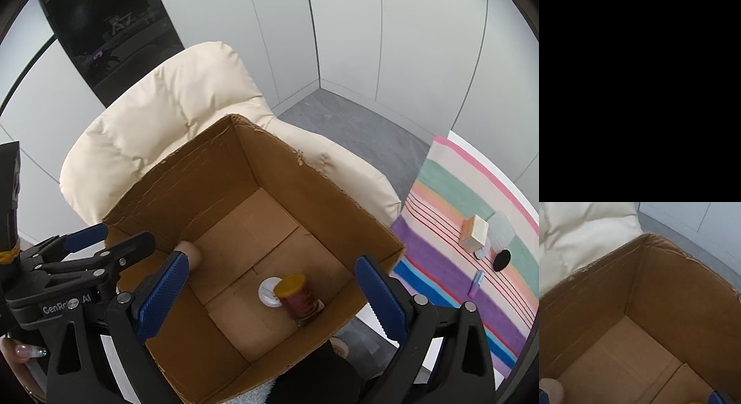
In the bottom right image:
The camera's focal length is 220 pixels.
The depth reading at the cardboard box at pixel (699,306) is 29.8 centimetres.
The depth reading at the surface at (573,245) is 38.7 centimetres.
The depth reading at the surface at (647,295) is 35.7 centimetres.
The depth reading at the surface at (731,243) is 112.7 centimetres.
